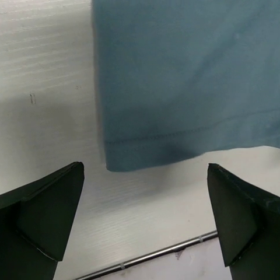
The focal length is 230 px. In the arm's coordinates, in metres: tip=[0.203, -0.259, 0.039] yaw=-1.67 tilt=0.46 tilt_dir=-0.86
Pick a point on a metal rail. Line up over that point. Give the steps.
Metal rail: pixel (145, 259)
Going straight down, the gripper lands at: (134, 148)
Error right in the image ≈ 0.007 m
Error up in the image ≈ -0.156 m
Image right, in the arm's axes = (cos(yaw), sin(yaw)) = (cos(-1.67), sin(-1.67)) = (-0.099, -0.995)
Image up, in the arm's axes = (-sin(yaw), cos(yaw)) = (0.995, -0.099)
Move = error right × image right + error up × image up = 0.007 × (-0.099, -0.995) + (-0.156) × (0.995, -0.099) = (-0.156, 0.008) m
Goal = tip + move = (0.203, -0.259) + (-0.156, 0.008) = (0.047, -0.251) m
Distance to move = √((-0.156)² + 0.008²) = 0.156 m
Lined up before moving (within 0.02 m)? 0.156 ≥ 0.02, so no
